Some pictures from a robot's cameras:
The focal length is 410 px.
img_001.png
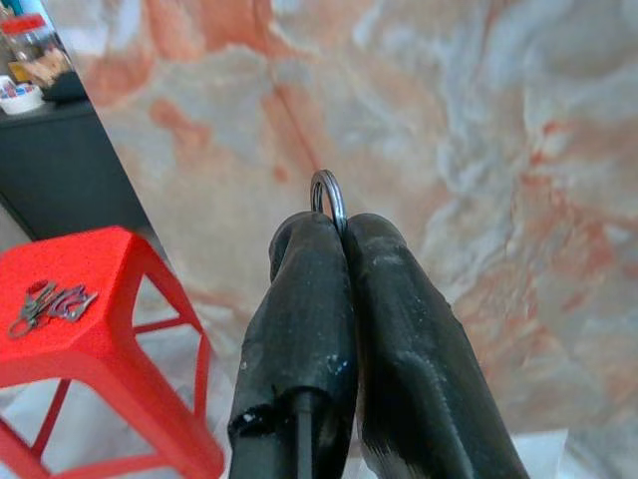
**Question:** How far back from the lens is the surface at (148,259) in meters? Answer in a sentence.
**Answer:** It's about 0.759m away.

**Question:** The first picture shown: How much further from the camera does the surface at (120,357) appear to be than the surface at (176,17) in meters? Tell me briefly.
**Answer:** Estimated 0.367m.

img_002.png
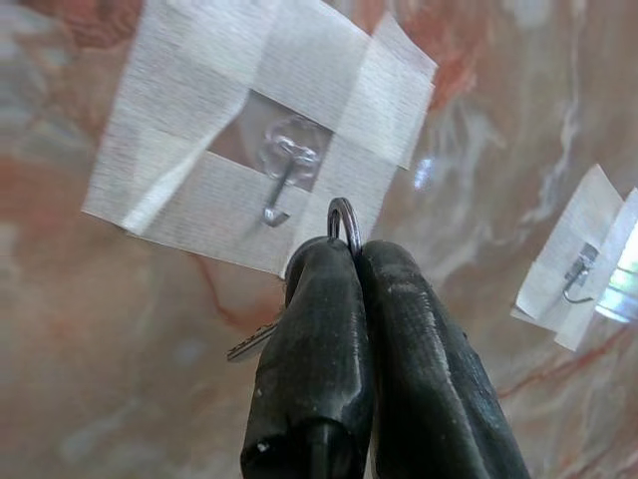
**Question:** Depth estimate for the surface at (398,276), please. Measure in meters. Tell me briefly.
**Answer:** 0.073m.

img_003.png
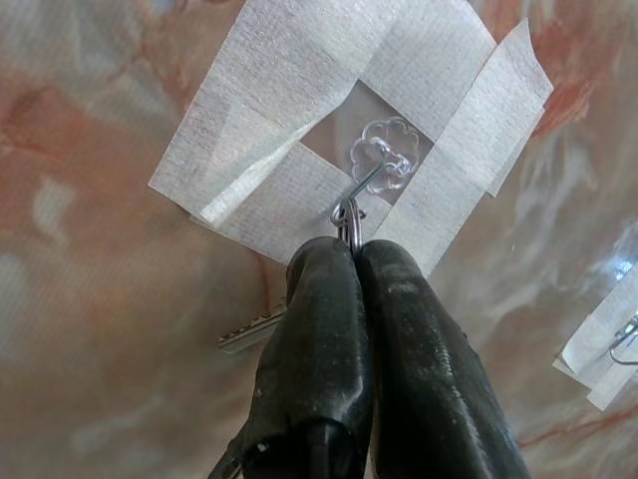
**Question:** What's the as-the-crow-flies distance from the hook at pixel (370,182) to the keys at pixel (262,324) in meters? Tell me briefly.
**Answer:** Close to 0.056m.

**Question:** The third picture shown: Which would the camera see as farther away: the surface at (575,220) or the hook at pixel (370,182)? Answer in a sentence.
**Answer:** The farther one is the surface at (575,220).

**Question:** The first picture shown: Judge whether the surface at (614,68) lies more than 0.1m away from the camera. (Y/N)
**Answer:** Y.

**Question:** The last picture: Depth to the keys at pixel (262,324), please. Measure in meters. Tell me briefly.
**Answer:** Roughly 0.126m from the viewpoint.

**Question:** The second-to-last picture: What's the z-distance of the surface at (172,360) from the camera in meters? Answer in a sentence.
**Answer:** The camera is 0.143m from the surface at (172,360).

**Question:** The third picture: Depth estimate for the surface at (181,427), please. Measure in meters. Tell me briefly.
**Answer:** 0.132m from the camera.

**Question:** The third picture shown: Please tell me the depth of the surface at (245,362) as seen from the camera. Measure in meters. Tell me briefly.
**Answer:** Somewhere near 0.132m.

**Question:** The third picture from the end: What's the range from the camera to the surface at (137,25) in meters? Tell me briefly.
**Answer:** Around 0.222m.

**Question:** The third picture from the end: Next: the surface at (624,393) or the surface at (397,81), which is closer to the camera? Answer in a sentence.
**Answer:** It's the surface at (397,81).

